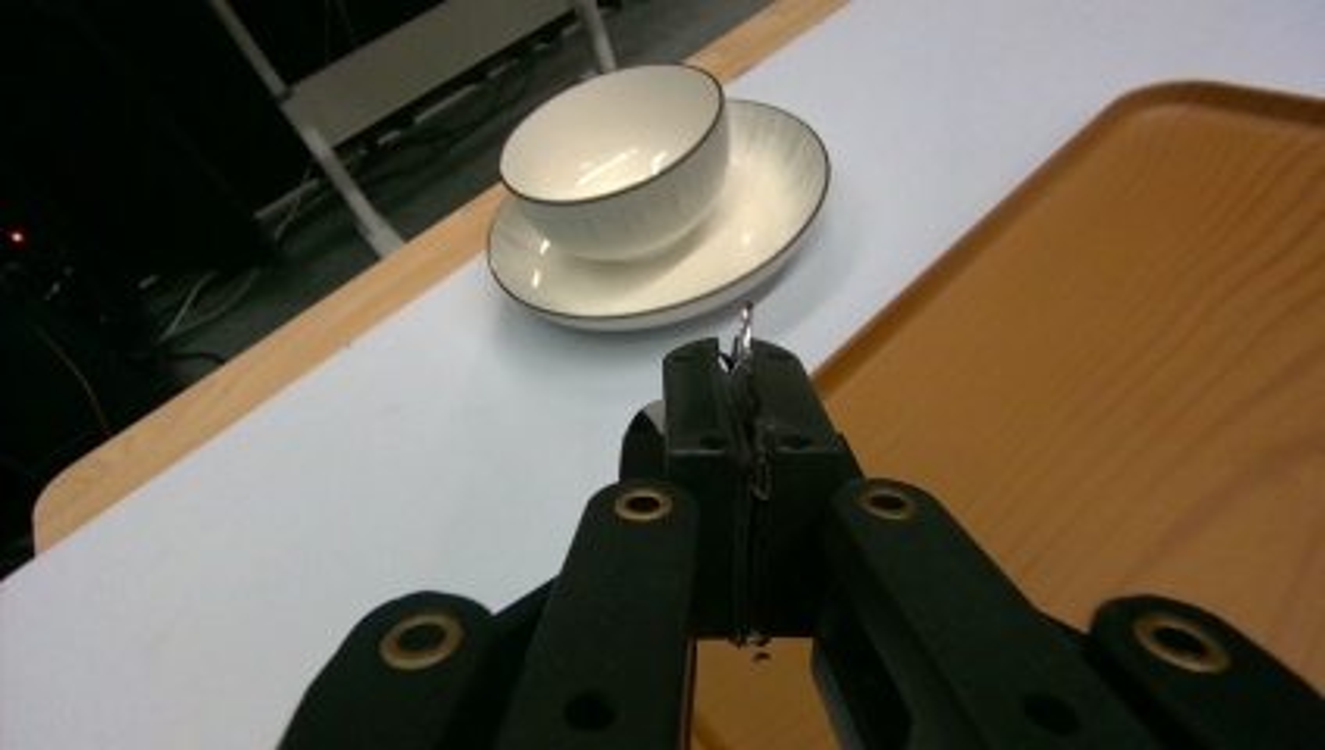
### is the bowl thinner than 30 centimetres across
yep

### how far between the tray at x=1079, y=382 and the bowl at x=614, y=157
25.2 centimetres

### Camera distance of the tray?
25.4 centimetres

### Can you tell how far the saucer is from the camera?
34.9 centimetres

